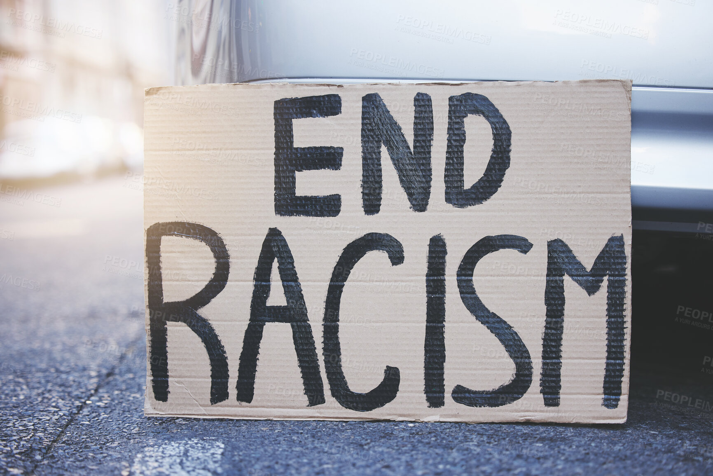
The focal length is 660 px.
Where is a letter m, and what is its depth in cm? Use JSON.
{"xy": [557, 313], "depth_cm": 80.1}
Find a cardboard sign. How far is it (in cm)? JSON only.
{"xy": [389, 252], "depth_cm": 81.3}
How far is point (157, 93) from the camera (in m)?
0.84
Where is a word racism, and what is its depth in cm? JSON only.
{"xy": [392, 245], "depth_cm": 81.3}
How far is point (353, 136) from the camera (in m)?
0.82
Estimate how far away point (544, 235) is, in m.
0.80
